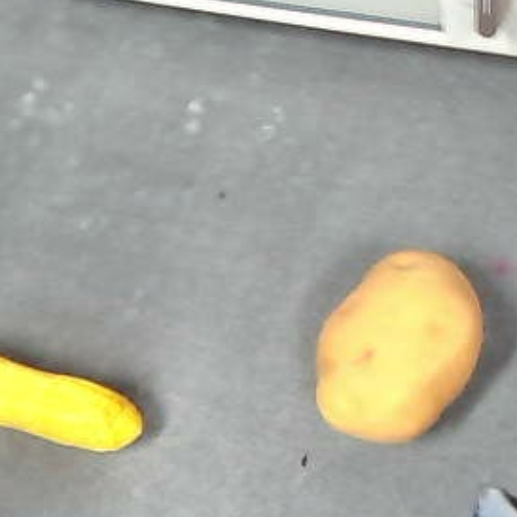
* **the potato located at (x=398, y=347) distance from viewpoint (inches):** 14.3
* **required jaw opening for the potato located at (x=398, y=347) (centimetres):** 8.6
